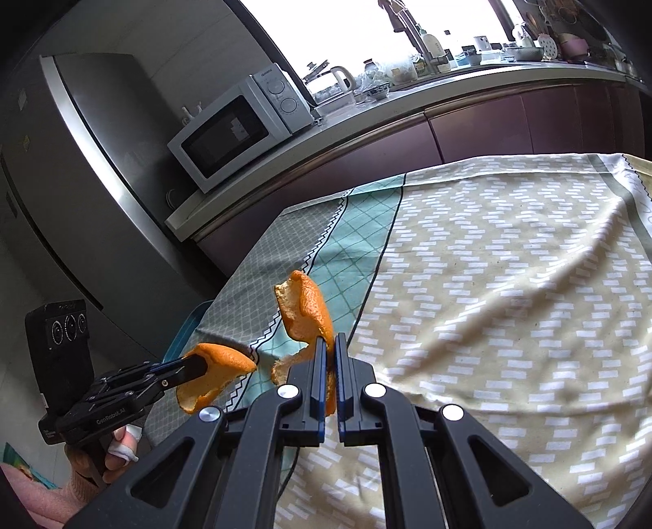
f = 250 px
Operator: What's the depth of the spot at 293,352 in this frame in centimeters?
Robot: approximately 19.7 centimeters
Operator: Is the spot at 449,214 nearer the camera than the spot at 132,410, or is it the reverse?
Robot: the spot at 132,410
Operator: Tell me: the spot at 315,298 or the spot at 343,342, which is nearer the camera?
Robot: the spot at 343,342
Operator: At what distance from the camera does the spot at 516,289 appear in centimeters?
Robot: approximately 13.5 centimeters
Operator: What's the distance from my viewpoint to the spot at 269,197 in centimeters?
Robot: approximately 60.0 centimeters
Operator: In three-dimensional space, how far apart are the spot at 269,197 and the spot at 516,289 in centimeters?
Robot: approximately 58.4 centimeters
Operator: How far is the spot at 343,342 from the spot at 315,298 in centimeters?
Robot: approximately 3.7 centimeters
